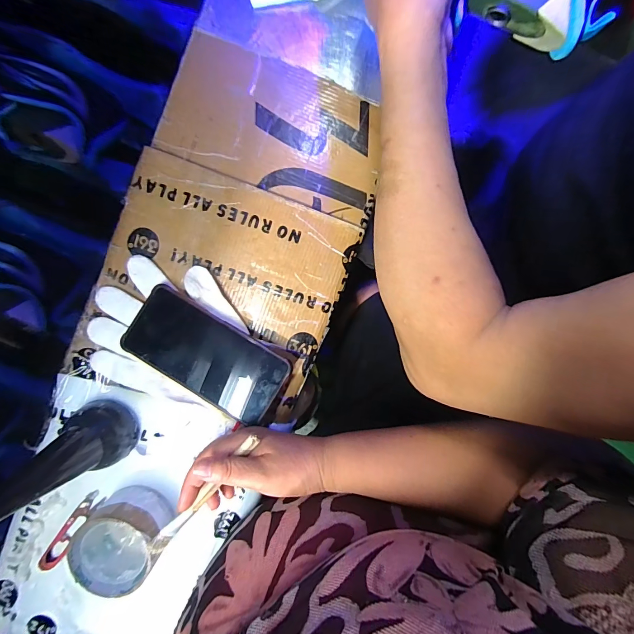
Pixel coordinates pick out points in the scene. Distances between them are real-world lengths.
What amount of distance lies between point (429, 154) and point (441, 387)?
16.2cm

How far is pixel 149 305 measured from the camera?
1.192 feet

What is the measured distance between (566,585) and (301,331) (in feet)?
0.905

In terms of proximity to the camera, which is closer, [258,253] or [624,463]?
[624,463]

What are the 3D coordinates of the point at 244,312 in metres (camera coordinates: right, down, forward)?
(-0.078, -0.005, 0.378)

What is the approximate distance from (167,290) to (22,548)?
339 mm

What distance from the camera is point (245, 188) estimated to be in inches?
14.44

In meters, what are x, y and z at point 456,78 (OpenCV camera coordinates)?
(0.225, -0.385, 0.567)

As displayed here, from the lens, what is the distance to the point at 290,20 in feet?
1.177

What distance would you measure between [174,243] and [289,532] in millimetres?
307

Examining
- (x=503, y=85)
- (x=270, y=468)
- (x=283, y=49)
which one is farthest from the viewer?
(x=503, y=85)

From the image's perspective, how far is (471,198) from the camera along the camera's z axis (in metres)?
0.469

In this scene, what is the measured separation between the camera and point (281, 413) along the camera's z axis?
386 millimetres

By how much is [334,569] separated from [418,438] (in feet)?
0.410

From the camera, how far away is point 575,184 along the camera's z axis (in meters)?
0.336

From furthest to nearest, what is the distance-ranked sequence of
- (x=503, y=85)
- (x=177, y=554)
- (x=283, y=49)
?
1. (x=503, y=85)
2. (x=177, y=554)
3. (x=283, y=49)

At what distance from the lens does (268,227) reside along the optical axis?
36.8 cm

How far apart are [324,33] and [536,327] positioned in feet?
1.161

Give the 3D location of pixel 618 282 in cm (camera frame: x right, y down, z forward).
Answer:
(16.2, -1.8, 18.8)

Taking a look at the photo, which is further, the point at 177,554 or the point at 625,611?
the point at 177,554

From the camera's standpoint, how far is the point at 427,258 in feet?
0.761

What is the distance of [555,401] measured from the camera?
0.205 m

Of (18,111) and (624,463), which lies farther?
(18,111)
